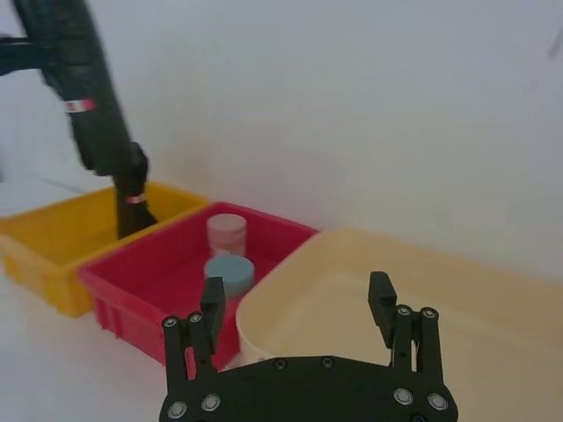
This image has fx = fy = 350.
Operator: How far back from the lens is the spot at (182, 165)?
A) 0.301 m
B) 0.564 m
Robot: B) 0.564 m
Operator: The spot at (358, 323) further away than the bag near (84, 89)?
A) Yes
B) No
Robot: A) Yes
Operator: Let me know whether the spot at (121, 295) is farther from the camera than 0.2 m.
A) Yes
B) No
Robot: A) Yes
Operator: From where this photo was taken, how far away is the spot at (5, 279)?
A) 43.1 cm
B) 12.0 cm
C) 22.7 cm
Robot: A) 43.1 cm
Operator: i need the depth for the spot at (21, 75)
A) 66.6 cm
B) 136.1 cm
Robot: A) 66.6 cm
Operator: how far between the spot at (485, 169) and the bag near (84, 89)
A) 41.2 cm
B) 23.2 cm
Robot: A) 41.2 cm
